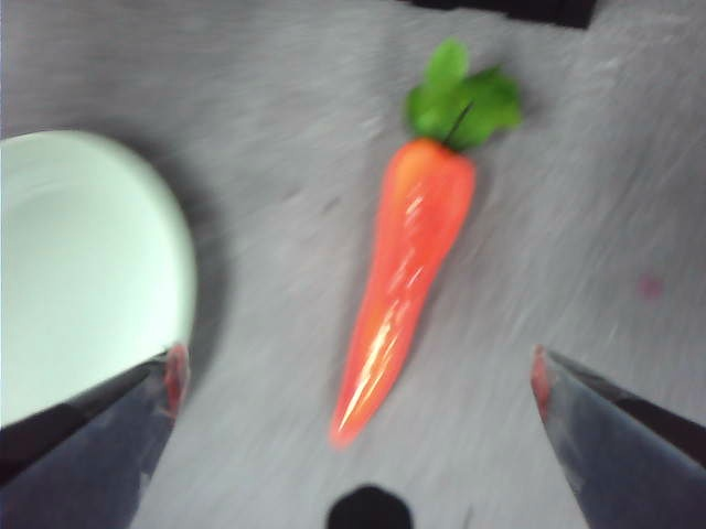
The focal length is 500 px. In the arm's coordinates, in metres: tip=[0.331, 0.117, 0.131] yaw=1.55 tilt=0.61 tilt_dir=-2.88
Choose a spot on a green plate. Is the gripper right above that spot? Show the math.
Green plate: pixel (77, 266)
Spot straight below the gripper: (400, 364)
Offset right in the image ≈ -0.186 m
Offset up in the image ≈ 0.053 m
Image right, in the arm's axes = (cos(yaw), sin(yaw)) = (cos(1.55), sin(1.55)) = (0.021, 1.000)
Image up, in the arm's axes = (-sin(yaw), cos(yaw)) = (-1.000, 0.021)
Move = offset right × image right + offset up × image up = -0.186 × (0.021, 1.000) + 0.053 × (-1.000, 0.021) = (-0.057, -0.185) m
Target = tip + move = (0.331, 0.117) + (-0.057, -0.185) = (0.274, -0.068) m
Length of the move = √((-0.057)² + (-0.185)²) = 0.194 m
Lined up (within 0.02 m)? 0.194 ≥ 0.02, so no
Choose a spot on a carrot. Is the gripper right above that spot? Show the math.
Carrot: pixel (403, 266)
Spot straight below the gripper: (400, 364)
Offset right in the image ≈ 0.003 m
Offset up in the image ≈ 0.043 m
Image right, in the arm's axes = (cos(yaw), sin(yaw)) = (cos(1.55), sin(1.55)) = (0.021, 1.000)
Image up, in the arm's axes = (-sin(yaw), cos(yaw)) = (-1.000, 0.021)
Move = offset right × image right + offset up × image up = 0.003 × (0.021, 1.000) + 0.043 × (-1.000, 0.021) = (-0.043, 0.004) m
Target = tip + move = (0.331, 0.117) + (-0.043, 0.004) = (0.288, 0.121) m
Length of the move = √((-0.043)² + 0.004²) = 0.043 m
Lined up (within 0.02 m)? 0.043 ≥ 0.02, so no
